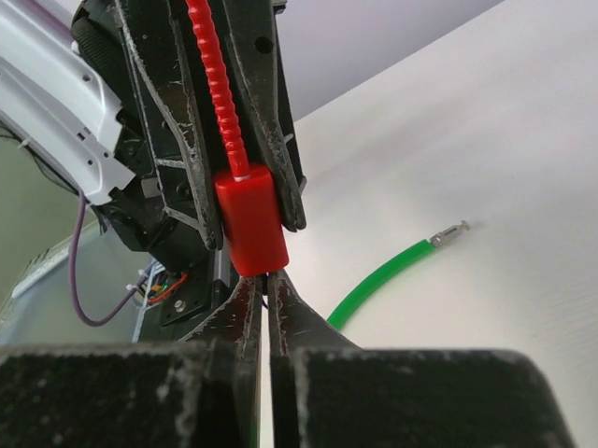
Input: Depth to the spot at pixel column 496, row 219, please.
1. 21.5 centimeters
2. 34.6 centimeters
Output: 2
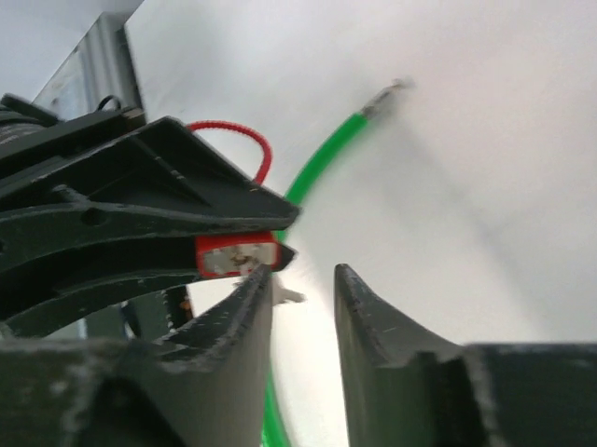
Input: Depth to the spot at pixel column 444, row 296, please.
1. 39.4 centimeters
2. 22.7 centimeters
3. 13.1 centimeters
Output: 2
